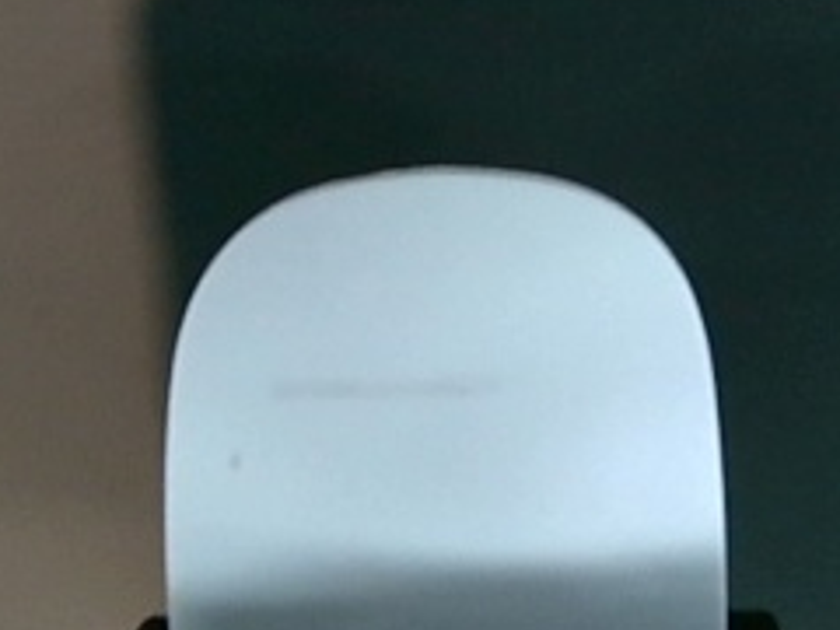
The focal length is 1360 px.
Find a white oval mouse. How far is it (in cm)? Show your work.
Position in the image: (446, 463)
Edge pixels: (169, 577), (722, 577)
Size in pixels = 722 - 169 = 553 px
True size ~ 6.0 cm
Distance from the camera = focal length * true size / size in pixels = 1360 * 6.0 / 553 = 14.8 cm
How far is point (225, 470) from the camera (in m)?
0.145
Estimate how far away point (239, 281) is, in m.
0.145
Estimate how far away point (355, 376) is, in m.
0.145
